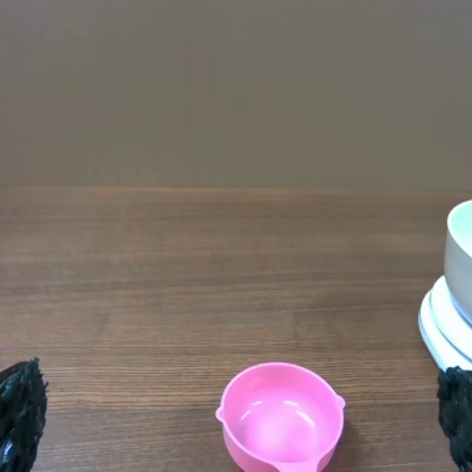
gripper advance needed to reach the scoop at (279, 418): 12.7 centimetres
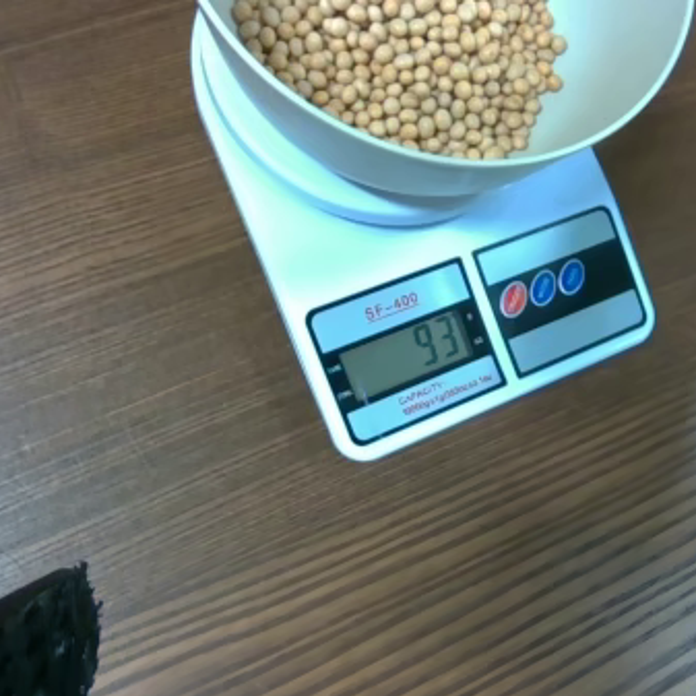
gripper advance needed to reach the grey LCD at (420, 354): 17.0 centimetres
